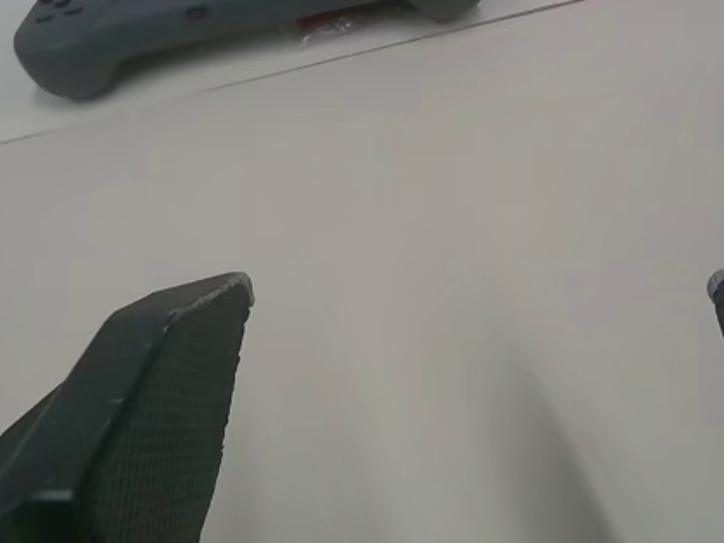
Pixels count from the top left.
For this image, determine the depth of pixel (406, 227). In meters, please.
I'd say 0.223 meters.
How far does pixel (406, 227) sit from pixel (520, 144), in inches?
2.2 inches or so.
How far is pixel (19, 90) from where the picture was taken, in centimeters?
It's roughly 34.3 centimeters from the lens.
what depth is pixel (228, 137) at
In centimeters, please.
Roughly 28.0 centimeters from the viewpoint.
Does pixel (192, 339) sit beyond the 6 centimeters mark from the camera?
yes
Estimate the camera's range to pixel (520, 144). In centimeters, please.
Pixel (520, 144) sits about 24.3 centimeters away.
